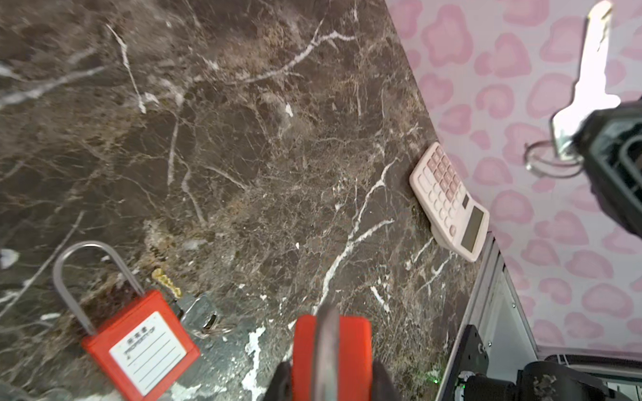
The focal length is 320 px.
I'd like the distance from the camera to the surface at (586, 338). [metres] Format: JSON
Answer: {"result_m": 0.624}
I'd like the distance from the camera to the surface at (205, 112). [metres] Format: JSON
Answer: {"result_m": 0.245}
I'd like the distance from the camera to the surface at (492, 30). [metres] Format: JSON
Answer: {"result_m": 0.494}
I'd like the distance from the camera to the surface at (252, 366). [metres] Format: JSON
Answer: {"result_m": 0.236}
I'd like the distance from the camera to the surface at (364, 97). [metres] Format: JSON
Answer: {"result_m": 0.400}
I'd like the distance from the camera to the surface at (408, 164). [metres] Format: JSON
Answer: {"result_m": 0.448}
